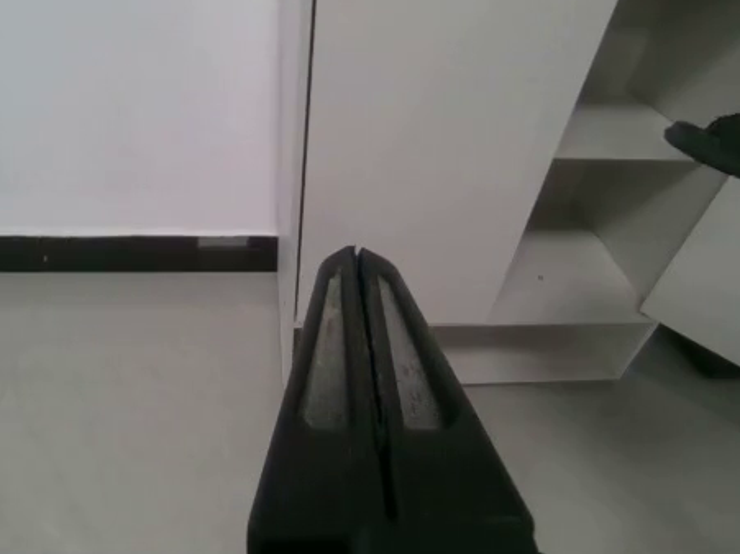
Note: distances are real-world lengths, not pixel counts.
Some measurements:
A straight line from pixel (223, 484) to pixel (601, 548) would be 410 millimetres long.
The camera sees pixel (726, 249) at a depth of 591 millimetres.
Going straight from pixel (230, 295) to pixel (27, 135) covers 329 millimetres.
